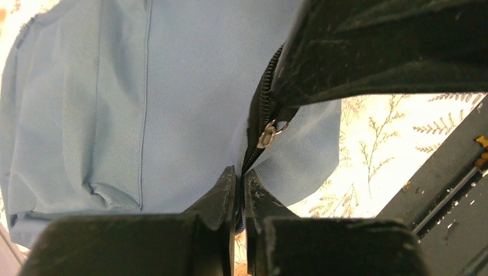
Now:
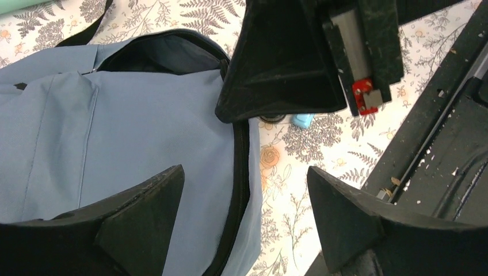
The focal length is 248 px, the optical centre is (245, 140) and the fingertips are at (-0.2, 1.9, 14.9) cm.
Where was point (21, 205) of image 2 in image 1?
[94, 103]
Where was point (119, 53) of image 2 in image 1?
out of view
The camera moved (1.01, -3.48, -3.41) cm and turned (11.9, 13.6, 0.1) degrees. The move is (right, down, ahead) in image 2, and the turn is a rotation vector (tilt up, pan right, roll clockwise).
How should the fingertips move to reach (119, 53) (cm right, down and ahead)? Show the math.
In image 1: out of view, so can't triangulate
Depth ≈ 28.7 cm
Right of the camera = (x - centre x) × depth / focal length = (119 - 245) × 28.7 / 248 = -14.6 cm
Down from the camera = (y - centre y) × depth / focal length = (53 - 140) × 28.7 / 248 = -10.1 cm
Offset = (right, down, depth) - fingertips = (-14.6, -10.1, 28.7) - (-0.2, 1.9, 14.9) = (-14.4, -12.0, 13.8) cm
Is that point where the fingertips would close? no
